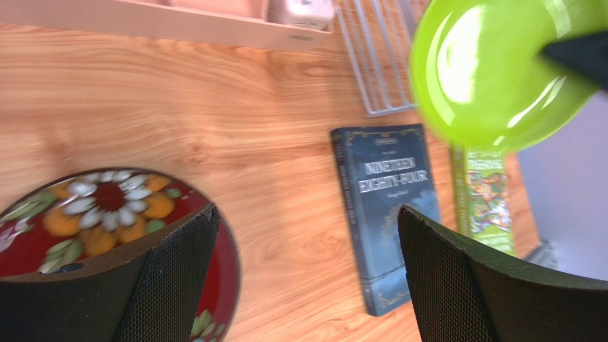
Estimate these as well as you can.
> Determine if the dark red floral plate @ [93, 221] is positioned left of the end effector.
yes
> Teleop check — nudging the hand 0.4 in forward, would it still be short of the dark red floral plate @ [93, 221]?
yes
